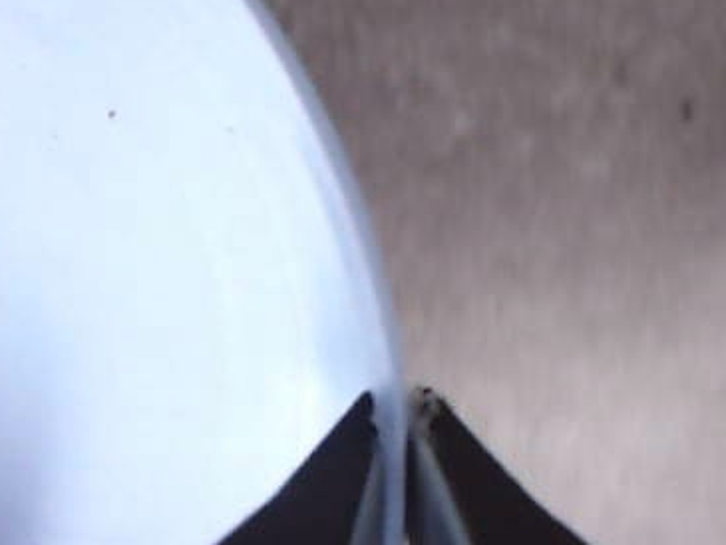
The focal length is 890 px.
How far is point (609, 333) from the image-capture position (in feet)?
1.015

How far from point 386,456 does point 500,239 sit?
0.691ft

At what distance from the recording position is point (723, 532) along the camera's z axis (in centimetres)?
30.8

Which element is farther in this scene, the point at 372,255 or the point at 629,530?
the point at 629,530

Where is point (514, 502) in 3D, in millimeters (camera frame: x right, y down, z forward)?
(17, 25, 98)

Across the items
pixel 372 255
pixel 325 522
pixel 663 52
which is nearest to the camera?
pixel 325 522

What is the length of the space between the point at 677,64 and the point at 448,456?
22.2 centimetres

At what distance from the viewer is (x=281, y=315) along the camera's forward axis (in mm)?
156

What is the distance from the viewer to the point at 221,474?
17.0 cm

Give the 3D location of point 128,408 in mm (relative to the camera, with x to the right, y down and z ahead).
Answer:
(-45, 26, 178)

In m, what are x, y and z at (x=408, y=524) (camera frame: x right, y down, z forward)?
(0.006, 0.033, 0.120)

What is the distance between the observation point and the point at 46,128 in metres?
0.165

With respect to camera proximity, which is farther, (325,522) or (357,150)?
(357,150)

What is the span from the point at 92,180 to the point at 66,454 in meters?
0.060

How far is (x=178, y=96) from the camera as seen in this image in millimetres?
150

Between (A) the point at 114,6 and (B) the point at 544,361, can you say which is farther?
(B) the point at 544,361

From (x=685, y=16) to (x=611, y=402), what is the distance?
133 mm

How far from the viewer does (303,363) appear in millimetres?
156

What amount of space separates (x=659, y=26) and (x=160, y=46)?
19.7 cm

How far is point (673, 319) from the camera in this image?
0.302 meters

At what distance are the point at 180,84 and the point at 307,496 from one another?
0.257ft

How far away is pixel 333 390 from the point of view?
15.4 cm

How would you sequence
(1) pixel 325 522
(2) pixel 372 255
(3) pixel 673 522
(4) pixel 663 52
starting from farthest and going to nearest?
1. (3) pixel 673 522
2. (4) pixel 663 52
3. (2) pixel 372 255
4. (1) pixel 325 522
